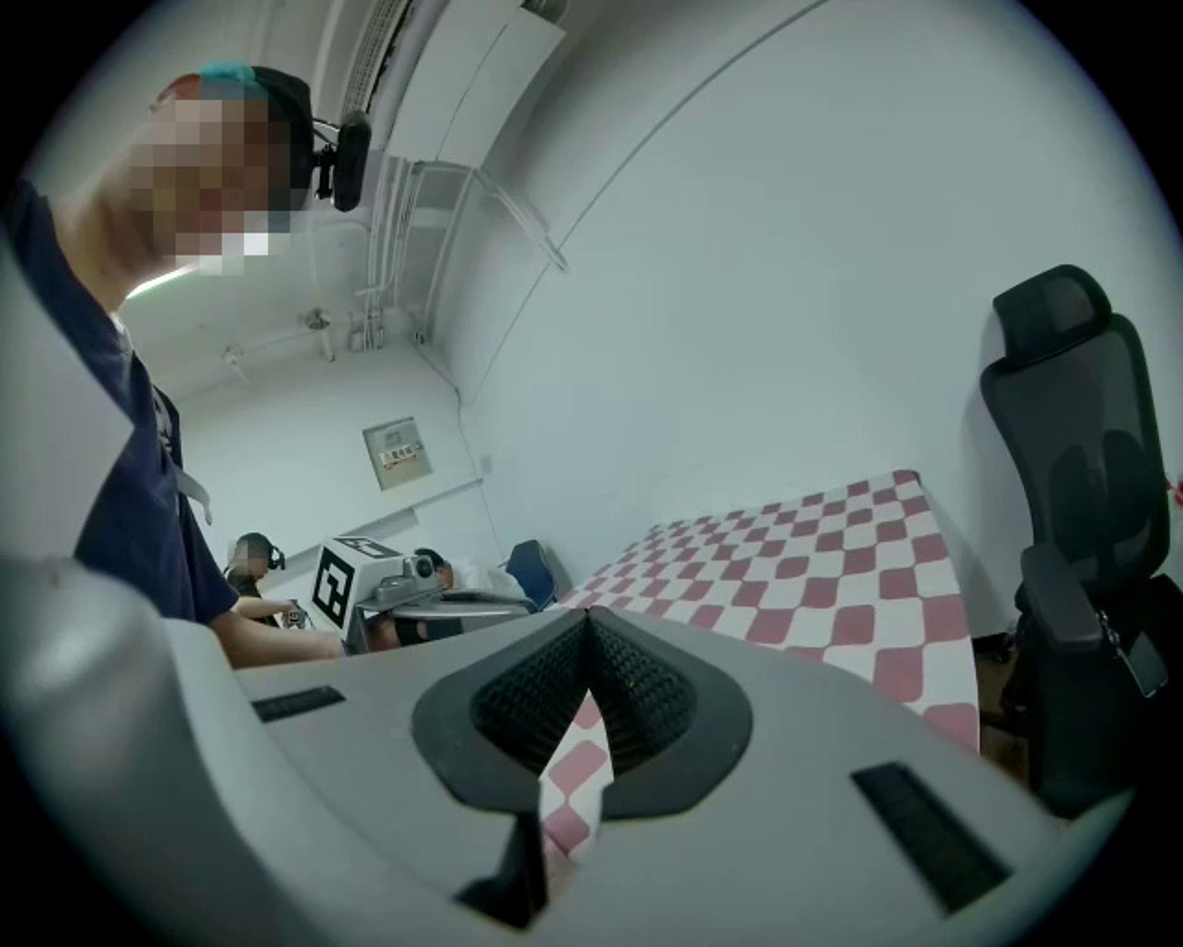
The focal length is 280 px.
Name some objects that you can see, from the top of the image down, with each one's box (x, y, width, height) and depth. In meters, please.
gray wall panel box: [364, 418, 67, 72]; 2.091 m
blue chair: [505, 540, 51, 70]; 1.918 m

